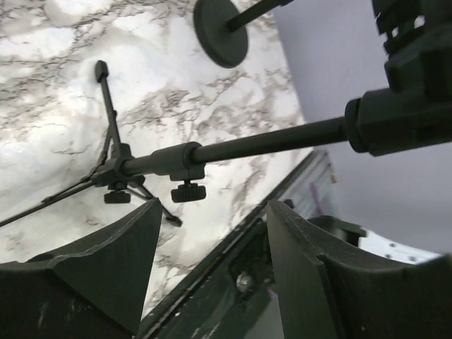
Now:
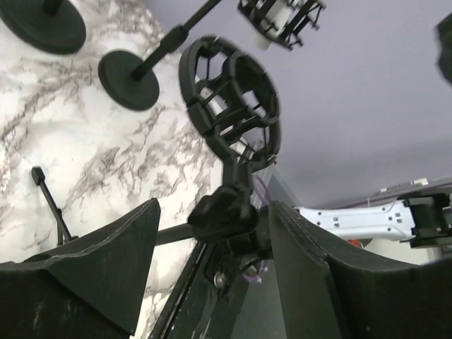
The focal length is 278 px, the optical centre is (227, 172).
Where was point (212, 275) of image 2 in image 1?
[236, 273]
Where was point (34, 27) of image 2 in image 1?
out of view
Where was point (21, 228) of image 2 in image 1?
[60, 128]
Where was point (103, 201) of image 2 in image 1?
[153, 140]
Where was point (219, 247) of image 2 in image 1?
[253, 245]
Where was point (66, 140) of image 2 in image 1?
[138, 59]
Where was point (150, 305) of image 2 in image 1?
[162, 277]
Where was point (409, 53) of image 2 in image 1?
out of view
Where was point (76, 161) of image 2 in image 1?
[141, 85]
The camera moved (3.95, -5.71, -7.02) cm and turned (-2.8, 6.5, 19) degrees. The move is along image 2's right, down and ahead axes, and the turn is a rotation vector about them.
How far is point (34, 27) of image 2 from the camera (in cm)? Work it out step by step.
Match in image 1: out of view, so can't triangulate
Depth: about 36.8 cm
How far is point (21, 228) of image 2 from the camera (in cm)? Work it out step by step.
Match in image 1: (60, 128)
Lens distortion: small
Without the rotation = (60, 128) rotated by (2.8, -6.5, -19) degrees = (5, 177)
Parallax in y = 177 - 228 = -51 px
Pixels from centre = 177 - 172 = 5 px
Depth = (focal length * move down - pixels from centre * move ahead) / parallax = (278 * (-5.71) - 5 * (-7.02)) / (-51) = (-1587.38 - (-35.1)) / (-51) = -1552.28 / (-51) = 30.4 cm
